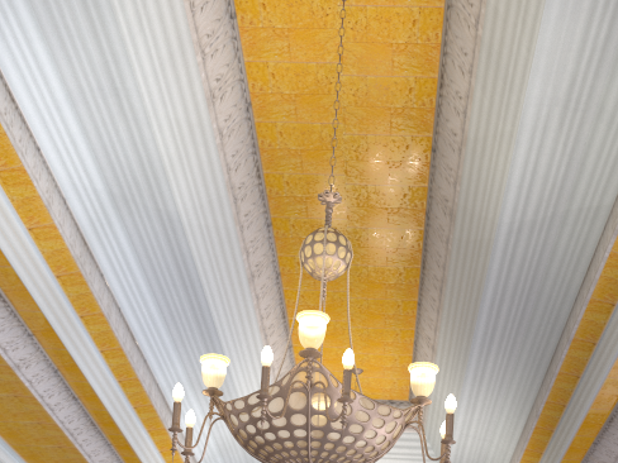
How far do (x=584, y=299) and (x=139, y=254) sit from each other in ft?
7.53

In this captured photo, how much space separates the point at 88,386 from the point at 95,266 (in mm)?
839

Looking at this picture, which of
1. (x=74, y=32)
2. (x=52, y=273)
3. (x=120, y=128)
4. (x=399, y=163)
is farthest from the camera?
(x=399, y=163)

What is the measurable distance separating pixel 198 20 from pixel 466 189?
5.12ft

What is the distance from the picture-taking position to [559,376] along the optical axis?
622 centimetres

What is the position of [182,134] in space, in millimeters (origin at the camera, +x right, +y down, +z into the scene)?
(-570, -406, 5341)

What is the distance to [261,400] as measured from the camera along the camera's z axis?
389 centimetres

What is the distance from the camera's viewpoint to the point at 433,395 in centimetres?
812

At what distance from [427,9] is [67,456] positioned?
12.0 ft

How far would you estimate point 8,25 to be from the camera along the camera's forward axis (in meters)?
4.42

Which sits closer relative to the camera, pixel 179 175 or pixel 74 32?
pixel 74 32

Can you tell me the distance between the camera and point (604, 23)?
14.2ft

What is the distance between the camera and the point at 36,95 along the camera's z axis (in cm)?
474

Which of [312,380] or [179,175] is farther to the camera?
[179,175]

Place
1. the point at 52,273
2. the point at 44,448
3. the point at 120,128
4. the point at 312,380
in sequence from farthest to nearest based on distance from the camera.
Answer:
the point at 44,448 → the point at 52,273 → the point at 120,128 → the point at 312,380

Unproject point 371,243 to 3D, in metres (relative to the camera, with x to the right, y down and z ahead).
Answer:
(0.37, 0.08, 6.80)

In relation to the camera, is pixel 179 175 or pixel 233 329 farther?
pixel 233 329

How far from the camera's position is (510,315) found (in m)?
6.36

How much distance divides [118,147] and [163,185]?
13.3 inches

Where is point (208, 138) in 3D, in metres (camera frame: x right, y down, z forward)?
(-0.47, -0.41, 5.56)

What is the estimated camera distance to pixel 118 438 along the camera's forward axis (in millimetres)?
7020

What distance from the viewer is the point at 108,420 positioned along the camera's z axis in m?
6.73

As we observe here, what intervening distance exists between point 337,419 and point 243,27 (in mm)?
2216
